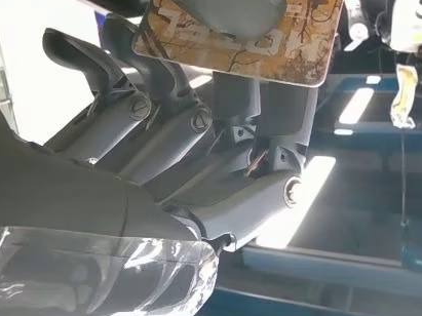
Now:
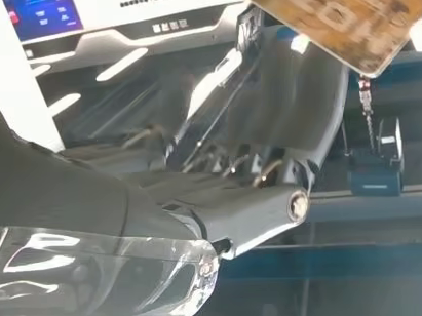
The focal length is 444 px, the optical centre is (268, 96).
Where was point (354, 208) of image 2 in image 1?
[401, 282]
